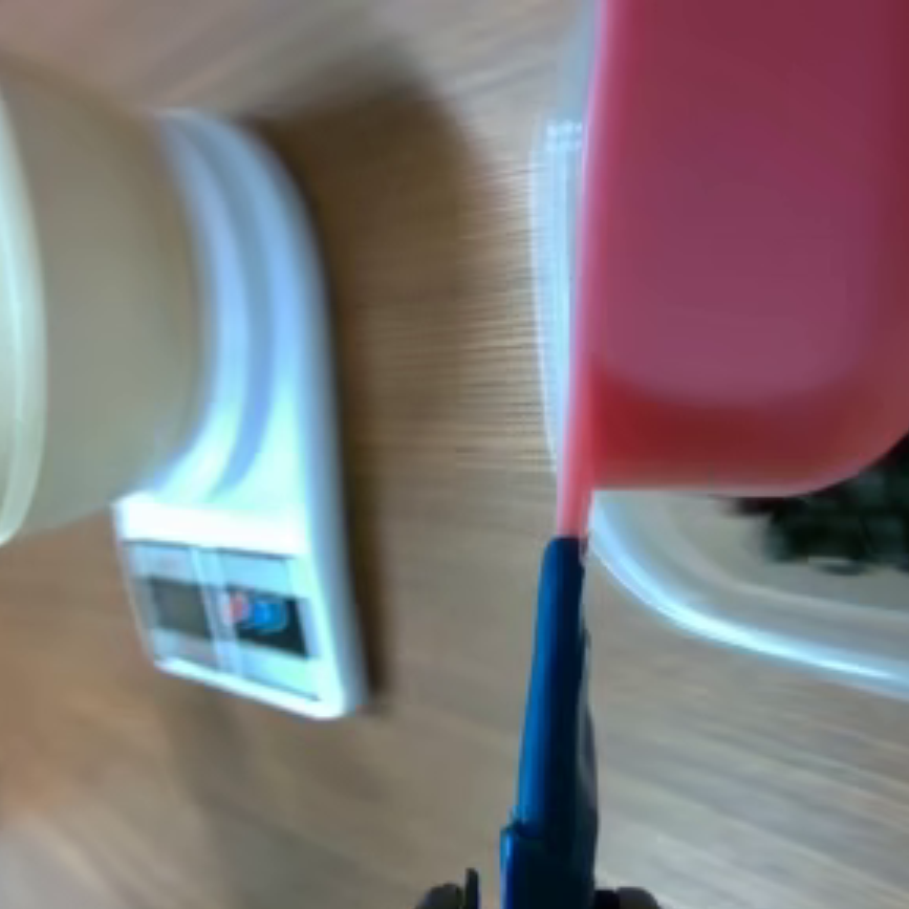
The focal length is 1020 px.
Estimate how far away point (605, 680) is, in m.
0.29
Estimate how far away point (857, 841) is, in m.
0.24
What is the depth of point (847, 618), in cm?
16.0
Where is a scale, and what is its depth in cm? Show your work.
Pixel: (231, 533)
Edges: (187, 115), (250, 697)
Apparent span = √((250 − 187)² + (697 − 115)²) = 585 px
Physical span ≈ 21.6 cm
Depth = focal length × physical span / apparent span = 1020 × 21.6 / 585 = 37.7 cm
